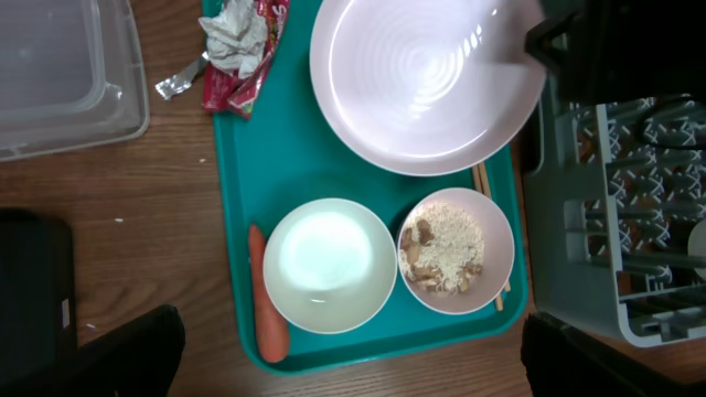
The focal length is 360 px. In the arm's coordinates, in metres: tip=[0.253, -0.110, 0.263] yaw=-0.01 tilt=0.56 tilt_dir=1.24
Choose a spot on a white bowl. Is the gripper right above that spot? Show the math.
White bowl: pixel (329, 251)
Spot straight below the gripper: (300, 251)
Error right in the picture ~ 0.029 m
Error up in the picture ~ -0.001 m
Picture right, in the arm's axes = (cos(yaw), sin(yaw)) = (cos(-0.01), sin(-0.01)) = (1.000, -0.010)
Picture up, in the arm's axes = (-sin(yaw), cos(yaw)) = (0.010, 1.000)
Move = error right * picture right + error up * picture up = 0.029 * (1.000, -0.010) + (-0.001) * (0.010, 1.000) = (0.029, -0.001) m
New position = tip + move = (0.253, -0.110) + (0.029, -0.001) = (0.282, -0.111) m
Length of the move = sqrt(0.029**2 + (-0.001)**2) = 0.029 m
Lined up (within 0.02 m)? 0.029 >= 0.02, so no
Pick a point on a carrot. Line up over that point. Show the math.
Carrot: pixel (270, 323)
Spot straight below the gripper: (300, 251)
Error right in the picture ~ -0.026 m
Error up in the picture ~ -0.065 m
Picture right, in the arm's axes = (cos(yaw), sin(yaw)) = (cos(-0.01), sin(-0.01)) = (1.000, -0.010)
Picture up, in the arm's axes = (-sin(yaw), cos(yaw)) = (0.010, 1.000)
Move = error right * picture right + error up * picture up = -0.026 * (1.000, -0.010) + (-0.065) * (0.010, 1.000) = (-0.027, -0.065) m
New position = tip + move = (0.253, -0.110) + (-0.027, -0.065) = (0.226, -0.175) m
Length of the move = sqrt((-0.027)**2 + (-0.065)**2) = 0.070 m
Lined up to begin with (within 0.02 m)? 0.070 >= 0.02, so no
